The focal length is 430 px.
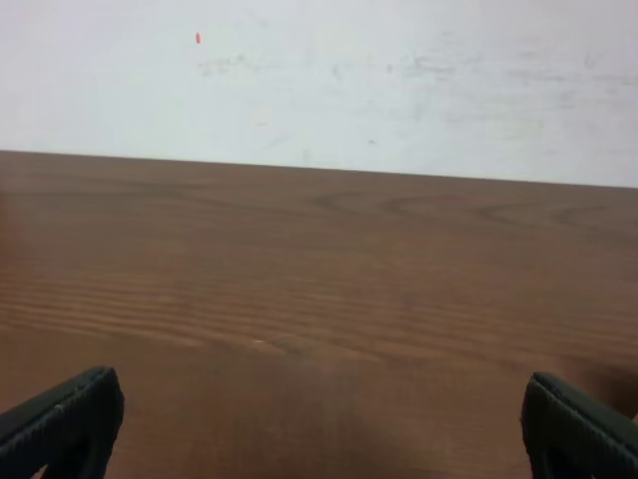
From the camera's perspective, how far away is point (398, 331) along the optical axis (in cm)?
35.0

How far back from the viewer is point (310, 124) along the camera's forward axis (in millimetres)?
586

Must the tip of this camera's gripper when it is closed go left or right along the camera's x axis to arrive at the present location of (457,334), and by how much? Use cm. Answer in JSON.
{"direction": "right", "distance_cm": 11.3}

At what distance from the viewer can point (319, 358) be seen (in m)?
0.33

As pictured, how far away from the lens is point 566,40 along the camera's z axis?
1.646 ft

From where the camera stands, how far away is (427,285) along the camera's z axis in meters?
0.40

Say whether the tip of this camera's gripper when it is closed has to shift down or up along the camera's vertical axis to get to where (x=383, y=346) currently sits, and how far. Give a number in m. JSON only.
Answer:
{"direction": "down", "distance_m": 0.049}

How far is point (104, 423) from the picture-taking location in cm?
9.3

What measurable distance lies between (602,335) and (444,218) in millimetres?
204

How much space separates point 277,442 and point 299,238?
234 millimetres

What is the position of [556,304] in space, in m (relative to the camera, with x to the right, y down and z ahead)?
(0.212, 0.058, 0.383)

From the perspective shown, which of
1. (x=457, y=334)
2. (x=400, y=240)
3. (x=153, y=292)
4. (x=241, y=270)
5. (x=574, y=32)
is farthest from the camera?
(x=574, y=32)

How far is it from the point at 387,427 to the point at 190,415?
0.13m

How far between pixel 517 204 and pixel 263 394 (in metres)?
0.41

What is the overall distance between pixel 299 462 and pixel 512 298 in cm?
24.1

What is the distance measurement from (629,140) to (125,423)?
64.4 cm

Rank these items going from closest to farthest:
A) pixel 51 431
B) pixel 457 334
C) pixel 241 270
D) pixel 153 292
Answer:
pixel 51 431 < pixel 457 334 < pixel 153 292 < pixel 241 270

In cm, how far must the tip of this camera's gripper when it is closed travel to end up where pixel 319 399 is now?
21.2

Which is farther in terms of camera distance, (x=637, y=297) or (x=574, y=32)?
(x=574, y=32)

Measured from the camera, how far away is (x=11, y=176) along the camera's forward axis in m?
0.58

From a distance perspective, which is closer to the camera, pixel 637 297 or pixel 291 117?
pixel 637 297

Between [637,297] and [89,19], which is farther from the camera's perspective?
[89,19]

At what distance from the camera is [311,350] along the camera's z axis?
13.04 inches

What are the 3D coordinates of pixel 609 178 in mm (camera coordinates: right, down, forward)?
(396, -82, 583)

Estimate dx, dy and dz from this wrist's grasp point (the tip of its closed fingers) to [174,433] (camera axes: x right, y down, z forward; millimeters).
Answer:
(-89, 87, 174)

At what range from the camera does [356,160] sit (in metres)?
0.60

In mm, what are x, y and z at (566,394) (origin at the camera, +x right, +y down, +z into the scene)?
(47, 29, 81)
